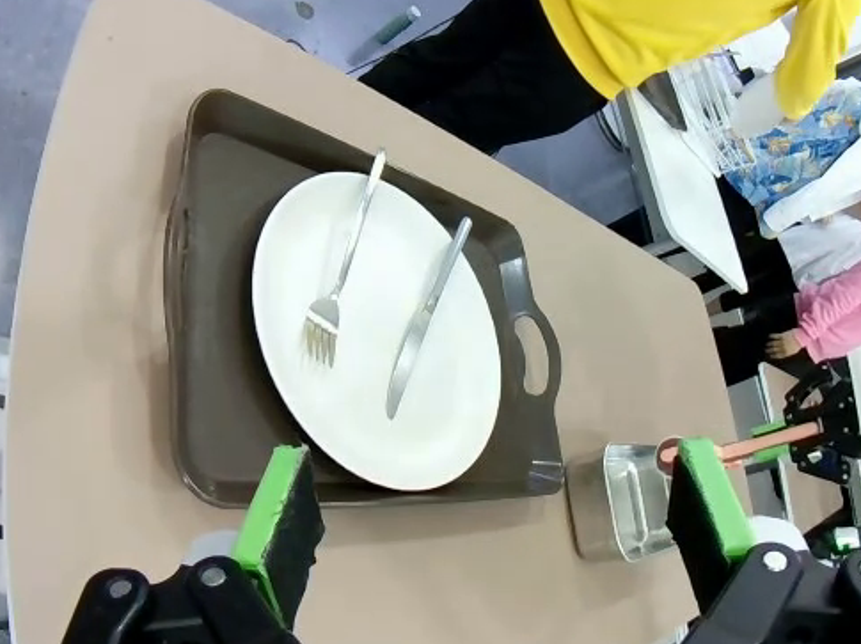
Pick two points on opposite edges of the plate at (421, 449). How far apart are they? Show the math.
Physical span ≈ 25.2 cm
Edge pixels: (301, 183), (450, 481)
Span in the image = √((450 - 301)² + (481 - 183)²) = 333 px
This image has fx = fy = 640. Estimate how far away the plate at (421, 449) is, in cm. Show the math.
Depth = focal length · physical span / span in the image = 640 · 25.2 / 333 = 48.4 cm
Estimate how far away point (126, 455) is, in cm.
31.4
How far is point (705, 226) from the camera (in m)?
1.580
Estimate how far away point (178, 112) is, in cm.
42.2
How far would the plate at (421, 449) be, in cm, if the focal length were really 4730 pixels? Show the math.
Depth = focal length · physical span / span in the image = 4730 · 25.2 / 333 = 357.9 cm
